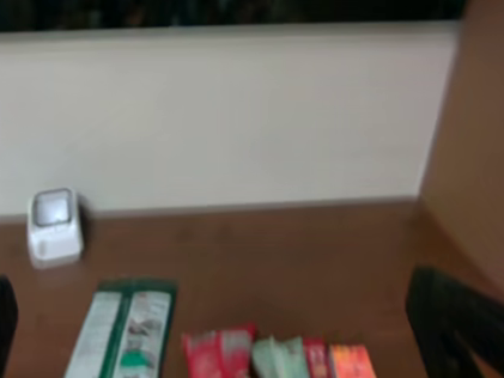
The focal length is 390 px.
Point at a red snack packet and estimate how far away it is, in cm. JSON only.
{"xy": [219, 349], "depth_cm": 51.7}
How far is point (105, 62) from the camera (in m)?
0.689
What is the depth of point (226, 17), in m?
0.675
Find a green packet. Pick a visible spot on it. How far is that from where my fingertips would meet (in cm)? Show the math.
Where the fingertips would meet: at (202, 303), depth ≈ 9.5 cm
Green packet: at (120, 346), depth ≈ 55.0 cm
Ahead = object depth - fingertip depth = 55.0 - 9.5 = 45.5 cm
Right of the fingertips ≈ -11.8 cm
Down from the fingertips ≈ 22.9 cm
Distance = √(ahead² + right² + down²) = √(45.5² + (-11.8)² + 22.9²) = 52.3 cm
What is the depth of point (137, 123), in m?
0.745
